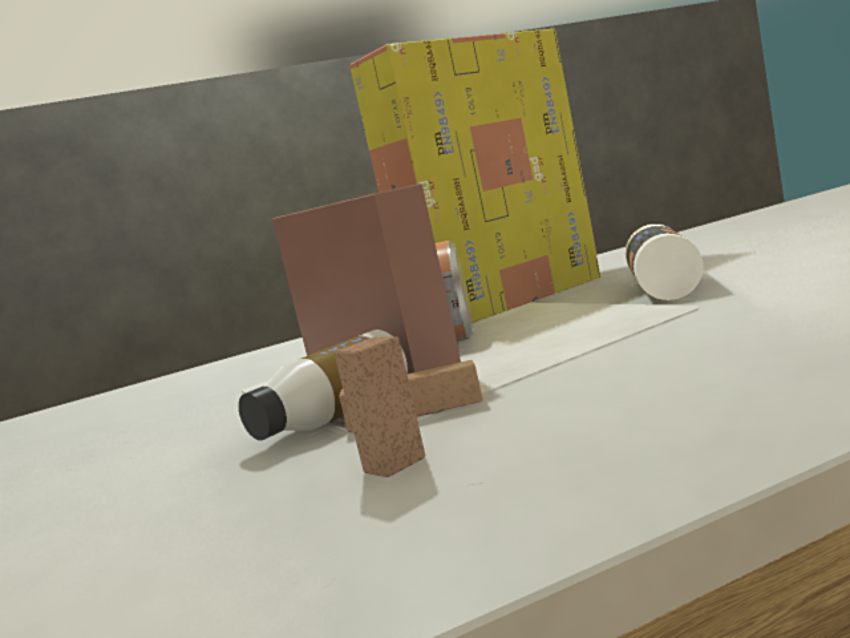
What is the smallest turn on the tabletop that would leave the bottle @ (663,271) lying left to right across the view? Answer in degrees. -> 80
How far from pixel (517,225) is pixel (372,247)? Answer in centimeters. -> 25.7
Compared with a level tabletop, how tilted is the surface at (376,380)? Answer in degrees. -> 90
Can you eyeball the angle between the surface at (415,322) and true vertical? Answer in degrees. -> 0
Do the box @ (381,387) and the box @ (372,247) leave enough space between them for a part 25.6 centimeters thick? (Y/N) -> N
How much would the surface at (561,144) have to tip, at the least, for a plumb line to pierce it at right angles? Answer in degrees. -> 90
